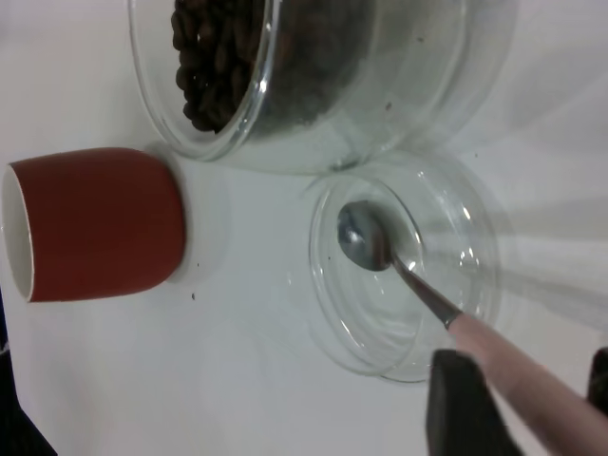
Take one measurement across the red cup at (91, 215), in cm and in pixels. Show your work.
Actual size ≈ 8.7 cm
Edge pixels: (83, 150), (102, 296)
Size in the image = √((102 − 83)² + (296 − 150)²) = 147 px
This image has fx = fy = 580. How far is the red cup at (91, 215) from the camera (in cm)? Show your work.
Distance = focal length × actual size / size in the image = 580 × 8.7 / 147 = 34.3 cm
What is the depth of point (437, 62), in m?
0.19
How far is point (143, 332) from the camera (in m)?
0.45
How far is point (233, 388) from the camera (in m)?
0.35
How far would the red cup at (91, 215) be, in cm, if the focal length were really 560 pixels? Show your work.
Distance = focal length × actual size / size in the image = 560 × 8.7 / 147 = 33.1 cm
